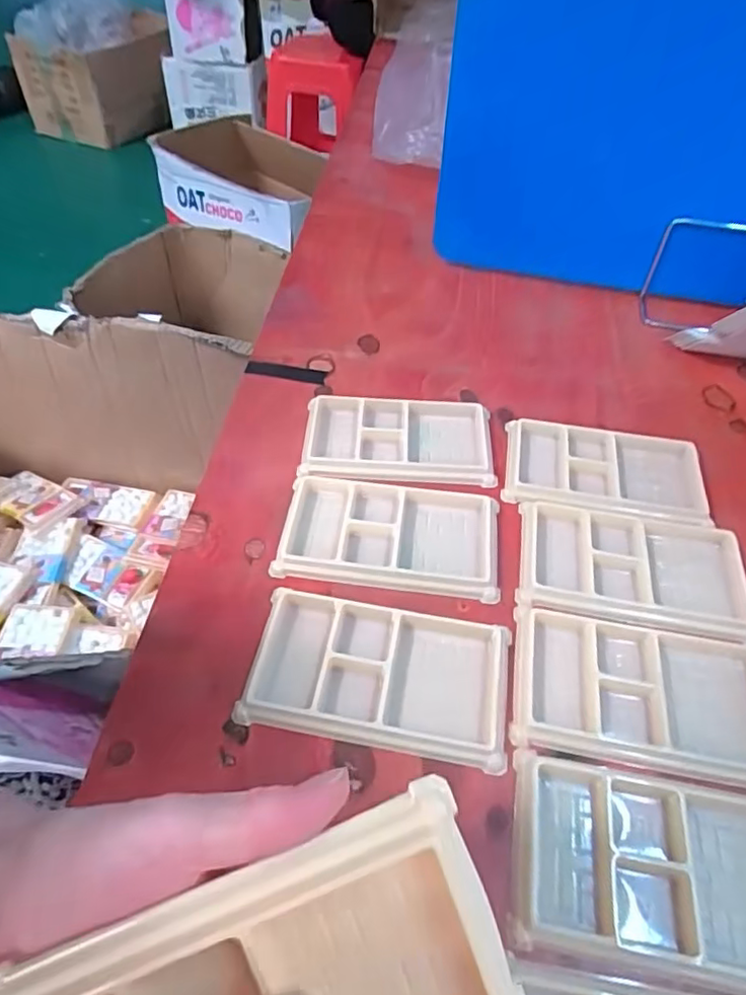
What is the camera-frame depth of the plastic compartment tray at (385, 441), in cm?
43.9
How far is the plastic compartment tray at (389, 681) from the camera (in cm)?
31.9
